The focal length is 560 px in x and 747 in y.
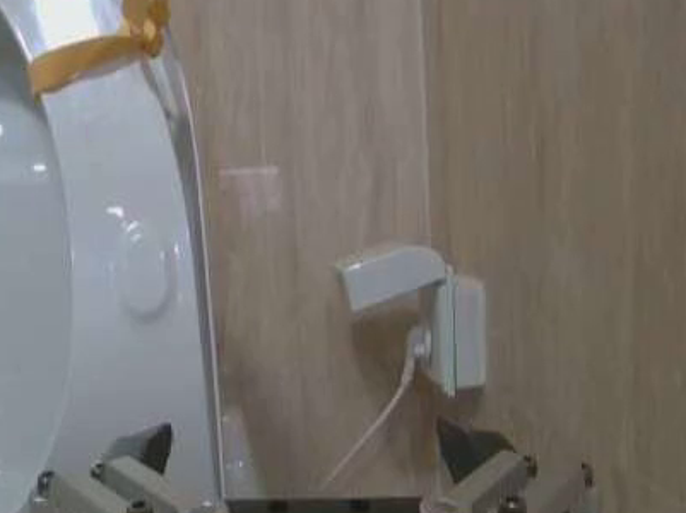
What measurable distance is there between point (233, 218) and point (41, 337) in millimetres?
296

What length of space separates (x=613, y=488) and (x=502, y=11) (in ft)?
1.142

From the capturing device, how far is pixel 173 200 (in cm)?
34.8

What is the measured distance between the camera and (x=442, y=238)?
70.9 centimetres

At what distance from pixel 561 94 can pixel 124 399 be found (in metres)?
0.390

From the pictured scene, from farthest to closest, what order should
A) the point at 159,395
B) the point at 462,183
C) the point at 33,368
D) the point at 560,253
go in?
the point at 462,183
the point at 560,253
the point at 33,368
the point at 159,395

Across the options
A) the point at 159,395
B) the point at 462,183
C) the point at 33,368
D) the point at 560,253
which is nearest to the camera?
the point at 159,395

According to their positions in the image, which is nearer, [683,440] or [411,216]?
[683,440]

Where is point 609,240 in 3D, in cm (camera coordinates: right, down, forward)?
(19.8, -0.9, 43.5)

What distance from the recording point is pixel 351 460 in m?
0.699

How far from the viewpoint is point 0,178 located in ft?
1.337

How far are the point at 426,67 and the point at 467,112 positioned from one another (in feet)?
0.311

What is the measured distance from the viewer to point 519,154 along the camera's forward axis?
55.2cm

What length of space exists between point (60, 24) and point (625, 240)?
16.58 inches

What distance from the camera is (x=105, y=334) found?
0.321 m

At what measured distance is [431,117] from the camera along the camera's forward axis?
720 millimetres

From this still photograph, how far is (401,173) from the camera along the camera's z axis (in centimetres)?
69.3

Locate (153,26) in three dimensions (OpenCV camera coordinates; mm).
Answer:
(-134, -122, 379)

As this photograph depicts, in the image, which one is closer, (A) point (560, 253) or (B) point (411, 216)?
(A) point (560, 253)

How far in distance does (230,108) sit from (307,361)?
252mm

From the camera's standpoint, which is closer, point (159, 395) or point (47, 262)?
point (159, 395)

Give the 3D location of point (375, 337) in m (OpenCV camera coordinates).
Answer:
(0.039, 0.076, 0.699)

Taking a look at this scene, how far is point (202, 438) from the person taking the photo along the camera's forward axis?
1.052 feet
